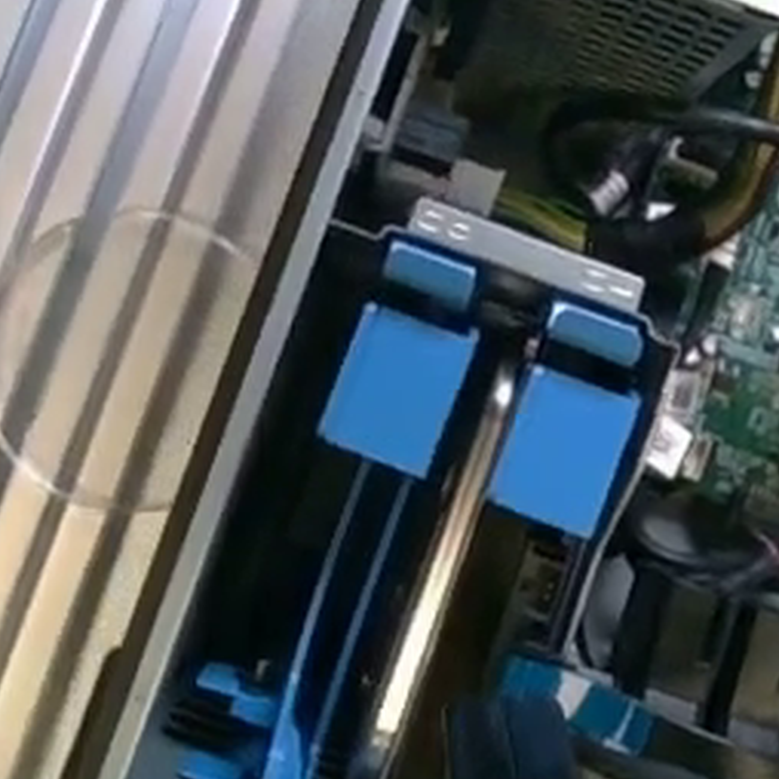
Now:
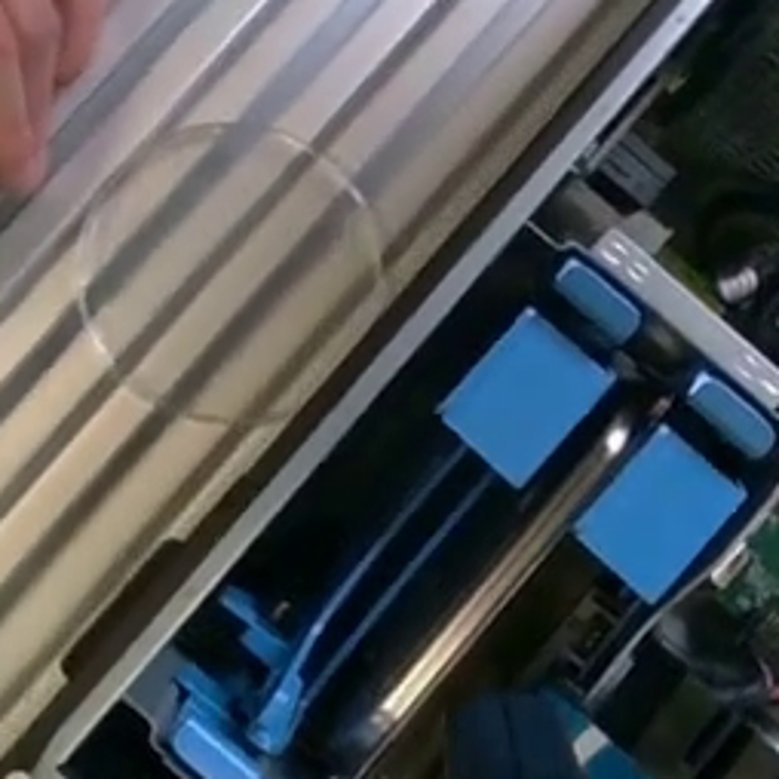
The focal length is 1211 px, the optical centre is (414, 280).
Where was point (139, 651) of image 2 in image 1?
[114, 767]
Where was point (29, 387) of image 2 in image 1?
out of view
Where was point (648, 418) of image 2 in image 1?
[524, 363]
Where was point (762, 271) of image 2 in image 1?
[627, 169]
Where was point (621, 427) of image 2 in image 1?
[504, 380]
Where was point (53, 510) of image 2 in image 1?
[48, 645]
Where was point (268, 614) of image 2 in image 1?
[251, 678]
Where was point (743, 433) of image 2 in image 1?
[612, 346]
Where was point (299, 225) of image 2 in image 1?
[179, 289]
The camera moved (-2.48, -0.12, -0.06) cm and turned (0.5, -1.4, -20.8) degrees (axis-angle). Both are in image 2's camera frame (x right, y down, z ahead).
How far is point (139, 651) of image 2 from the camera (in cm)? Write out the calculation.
Same point in image 1: (114, 767)
Lens distortion: small
Corrected for the turn = (114, 767) rotated by (-0.5, 1.4, 20.8) degrees = (-10, 643)
Shift in x = -10 - 139 = -149 px
Pixels from centre = -10 - 414 = -424 px
Depth = (focal length * move right - pixels from centre * move ahead) / shift = (1211 * (-2.48) - (-424) * (-0.06)) / (-149) = (-3003.28 - 25.44) / (-149) = -3028.72 / (-149) = 20.3 cm
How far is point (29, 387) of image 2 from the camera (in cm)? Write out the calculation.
Same point in image 1: out of view, so can't triangulate
Estimated depth: about 37.5 cm
